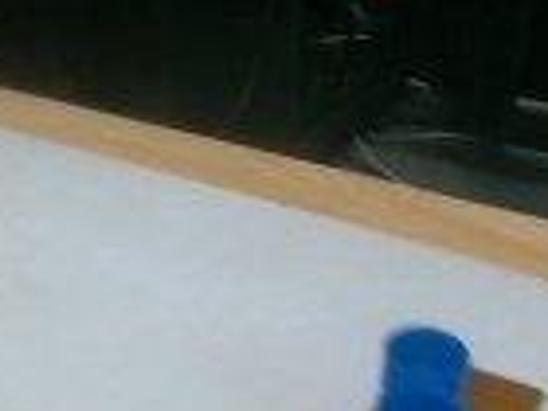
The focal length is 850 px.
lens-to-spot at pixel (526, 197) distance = 1875mm.
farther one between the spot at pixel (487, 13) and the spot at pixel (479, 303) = The spot at pixel (487, 13).
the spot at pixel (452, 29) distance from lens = 1979mm.
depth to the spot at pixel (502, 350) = 383mm.
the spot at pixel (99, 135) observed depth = 628mm.
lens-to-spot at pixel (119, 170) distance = 535mm.
